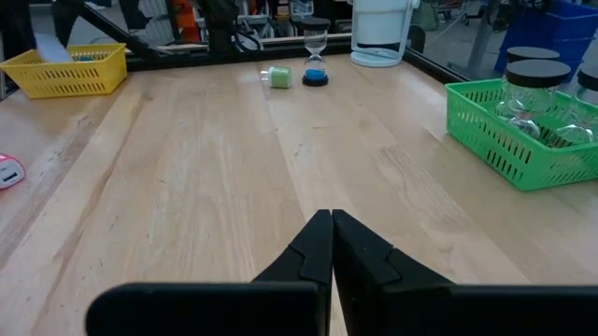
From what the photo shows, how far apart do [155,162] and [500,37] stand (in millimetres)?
3462

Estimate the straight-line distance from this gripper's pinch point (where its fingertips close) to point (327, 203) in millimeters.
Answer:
173

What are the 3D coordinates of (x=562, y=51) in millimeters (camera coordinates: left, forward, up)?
(-1975, 2283, 895)

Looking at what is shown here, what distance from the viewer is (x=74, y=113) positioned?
0.45 m

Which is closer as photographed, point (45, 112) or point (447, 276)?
point (447, 276)

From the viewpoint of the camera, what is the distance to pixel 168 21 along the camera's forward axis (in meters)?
2.34

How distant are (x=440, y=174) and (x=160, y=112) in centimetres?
38.6

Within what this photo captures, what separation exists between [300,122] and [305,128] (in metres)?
0.02

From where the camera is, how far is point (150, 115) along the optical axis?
437 mm

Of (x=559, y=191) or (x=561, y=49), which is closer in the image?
(x=559, y=191)

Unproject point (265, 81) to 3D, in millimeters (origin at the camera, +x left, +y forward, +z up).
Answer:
(63, 537, 156)

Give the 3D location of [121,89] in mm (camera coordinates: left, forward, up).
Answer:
(314, 525, 140)

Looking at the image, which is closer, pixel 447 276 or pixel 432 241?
pixel 447 276

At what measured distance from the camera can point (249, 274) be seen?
22.1cm

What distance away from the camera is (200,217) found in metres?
0.27

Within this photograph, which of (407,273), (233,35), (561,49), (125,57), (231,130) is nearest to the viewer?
(407,273)

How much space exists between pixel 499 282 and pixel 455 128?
0.20m

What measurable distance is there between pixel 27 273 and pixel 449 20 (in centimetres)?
411.9

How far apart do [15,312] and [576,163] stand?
17.81 inches

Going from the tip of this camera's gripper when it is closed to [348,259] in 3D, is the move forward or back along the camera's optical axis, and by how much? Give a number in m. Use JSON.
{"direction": "back", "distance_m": 0.032}

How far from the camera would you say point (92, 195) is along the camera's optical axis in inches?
11.61

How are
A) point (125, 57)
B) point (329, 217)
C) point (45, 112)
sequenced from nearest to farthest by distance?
point (329, 217), point (45, 112), point (125, 57)

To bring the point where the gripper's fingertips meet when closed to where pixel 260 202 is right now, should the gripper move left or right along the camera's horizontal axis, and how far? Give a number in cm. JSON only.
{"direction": "left", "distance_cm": 4.9}

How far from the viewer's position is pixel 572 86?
0.853 feet

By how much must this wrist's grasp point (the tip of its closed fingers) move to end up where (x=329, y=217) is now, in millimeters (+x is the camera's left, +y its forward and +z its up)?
(2, -13, 3)

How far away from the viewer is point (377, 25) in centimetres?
55.0

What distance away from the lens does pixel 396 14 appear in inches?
21.02
